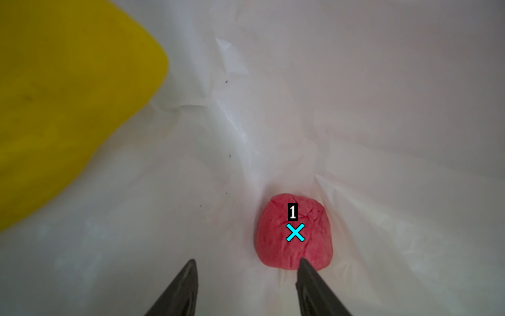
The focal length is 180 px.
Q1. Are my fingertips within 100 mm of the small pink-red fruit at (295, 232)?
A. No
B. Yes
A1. B

